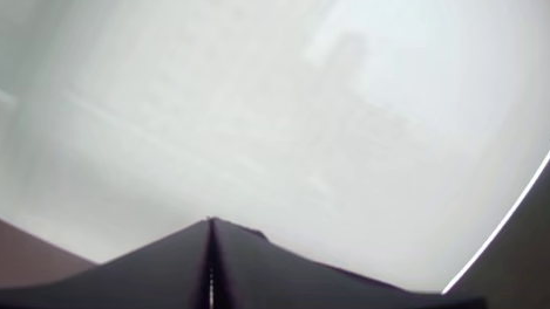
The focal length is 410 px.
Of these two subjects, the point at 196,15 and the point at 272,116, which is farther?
the point at 272,116

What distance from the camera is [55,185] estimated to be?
0.73 meters

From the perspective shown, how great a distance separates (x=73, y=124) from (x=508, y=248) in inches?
56.53

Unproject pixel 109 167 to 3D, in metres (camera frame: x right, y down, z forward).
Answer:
(-0.323, 0.030, 0.749)

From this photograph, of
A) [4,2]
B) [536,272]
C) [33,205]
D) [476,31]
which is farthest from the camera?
[536,272]

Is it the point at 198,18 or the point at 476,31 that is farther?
the point at 476,31

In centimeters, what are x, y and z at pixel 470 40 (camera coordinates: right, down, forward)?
(47.8, -25.9, 86.2)

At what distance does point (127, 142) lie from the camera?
2.419 ft

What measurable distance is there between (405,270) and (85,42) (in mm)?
1029

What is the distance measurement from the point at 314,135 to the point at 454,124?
0.39 meters

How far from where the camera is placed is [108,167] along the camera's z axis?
0.75 metres

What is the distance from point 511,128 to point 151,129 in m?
0.96

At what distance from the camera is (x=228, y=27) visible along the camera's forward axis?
0.70 metres

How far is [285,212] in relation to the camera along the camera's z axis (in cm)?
90.7

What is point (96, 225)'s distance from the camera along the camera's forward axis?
0.79m

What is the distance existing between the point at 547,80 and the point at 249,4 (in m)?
0.93

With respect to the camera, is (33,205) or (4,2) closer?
(4,2)

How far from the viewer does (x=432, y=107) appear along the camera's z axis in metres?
0.90

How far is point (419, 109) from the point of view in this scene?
895 mm

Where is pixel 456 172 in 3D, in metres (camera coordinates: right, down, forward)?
(0.495, 0.055, 1.020)

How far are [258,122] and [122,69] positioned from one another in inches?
11.08

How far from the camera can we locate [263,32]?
72.2 centimetres

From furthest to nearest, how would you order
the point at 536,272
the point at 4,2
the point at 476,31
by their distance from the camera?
the point at 536,272 > the point at 476,31 > the point at 4,2
